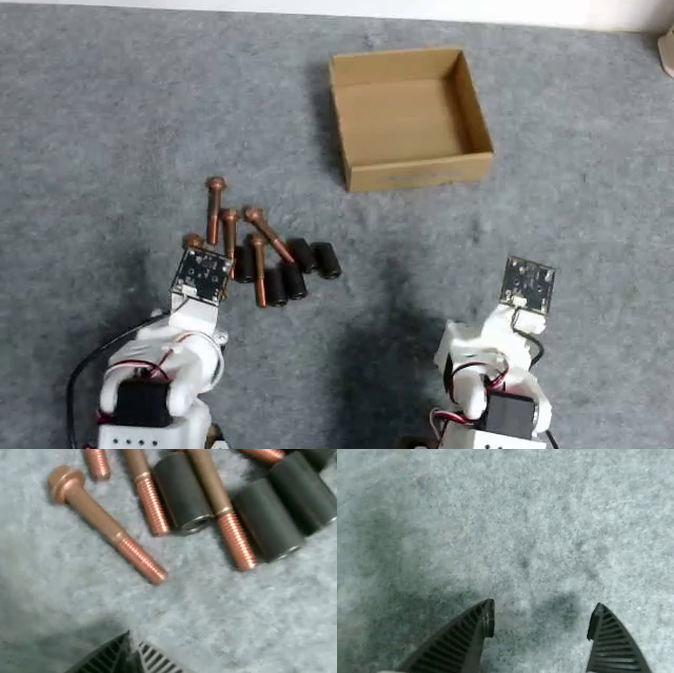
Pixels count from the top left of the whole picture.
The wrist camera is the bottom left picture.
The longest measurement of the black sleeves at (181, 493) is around 3.5 centimetres.
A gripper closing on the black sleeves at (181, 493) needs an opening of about 1.8 centimetres.
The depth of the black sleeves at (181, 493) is 12.7 centimetres.
